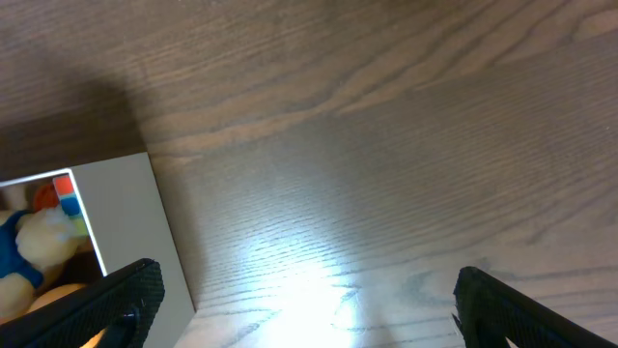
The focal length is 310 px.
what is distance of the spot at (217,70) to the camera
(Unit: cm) 30.2 centimeters
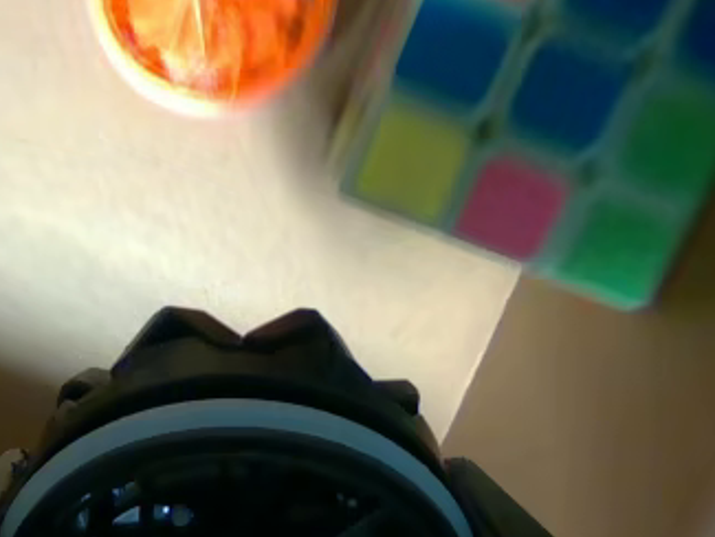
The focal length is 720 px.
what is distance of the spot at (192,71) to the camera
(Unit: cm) 14.2 centimeters
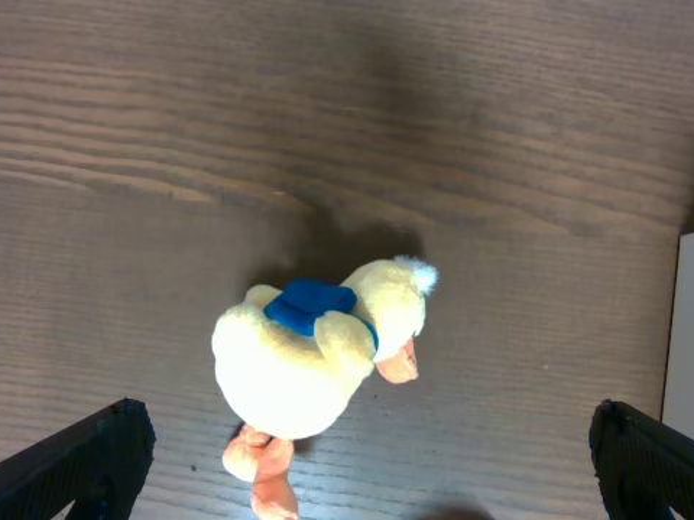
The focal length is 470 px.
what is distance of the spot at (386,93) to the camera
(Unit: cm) 30.1 centimeters
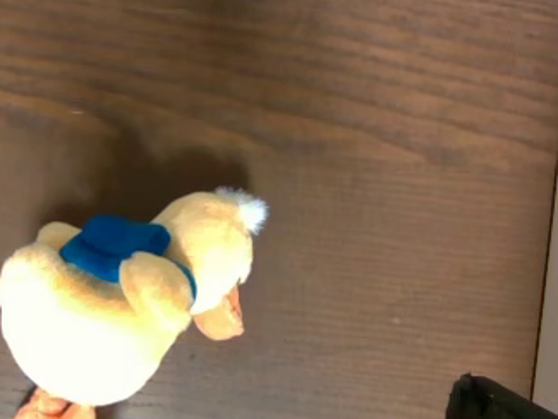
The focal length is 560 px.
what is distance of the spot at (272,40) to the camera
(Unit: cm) 30.0 centimeters
